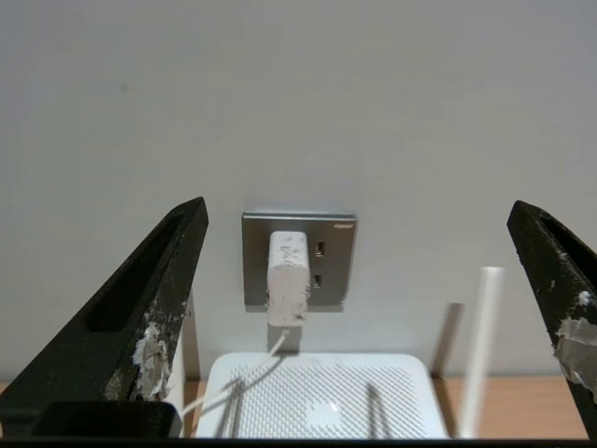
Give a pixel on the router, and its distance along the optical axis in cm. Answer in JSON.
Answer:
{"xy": [325, 392], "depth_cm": 38.8}

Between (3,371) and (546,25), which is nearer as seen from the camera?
(546,25)

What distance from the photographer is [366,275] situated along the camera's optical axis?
1.146ft

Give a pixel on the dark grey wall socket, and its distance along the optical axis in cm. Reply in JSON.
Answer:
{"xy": [334, 292], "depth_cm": 35.5}

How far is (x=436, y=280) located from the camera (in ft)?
1.156

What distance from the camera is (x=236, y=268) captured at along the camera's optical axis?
34.1 cm

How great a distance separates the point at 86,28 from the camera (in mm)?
262

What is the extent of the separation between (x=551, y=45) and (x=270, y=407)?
373 millimetres

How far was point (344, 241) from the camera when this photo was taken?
12.89 inches

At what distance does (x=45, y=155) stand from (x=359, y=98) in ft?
0.740

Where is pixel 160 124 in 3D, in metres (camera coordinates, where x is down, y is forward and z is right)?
(-0.069, 0.289, -0.095)

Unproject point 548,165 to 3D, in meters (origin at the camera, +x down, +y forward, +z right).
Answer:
(-0.047, 0.310, 0.200)

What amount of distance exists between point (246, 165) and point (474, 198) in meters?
0.183

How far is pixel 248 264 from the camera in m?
0.332

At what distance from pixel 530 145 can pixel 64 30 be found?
0.334 meters

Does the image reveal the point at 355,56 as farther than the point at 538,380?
No

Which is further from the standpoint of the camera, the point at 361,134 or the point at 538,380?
the point at 538,380

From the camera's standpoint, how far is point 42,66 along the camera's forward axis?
27.1 centimetres

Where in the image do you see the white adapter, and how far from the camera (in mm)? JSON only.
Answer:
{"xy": [288, 279], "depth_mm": 299}

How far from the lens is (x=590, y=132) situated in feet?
0.983
